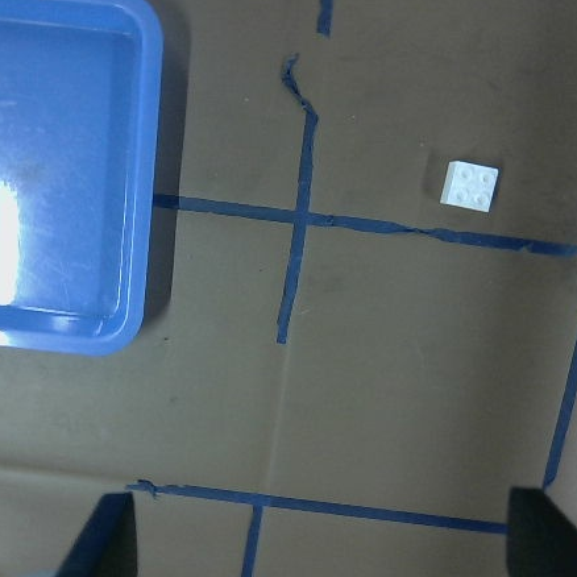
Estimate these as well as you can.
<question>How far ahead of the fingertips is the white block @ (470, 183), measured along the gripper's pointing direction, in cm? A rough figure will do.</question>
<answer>Approx. 30 centimetres</answer>
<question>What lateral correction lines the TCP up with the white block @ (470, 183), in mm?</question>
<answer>Right 132 millimetres</answer>
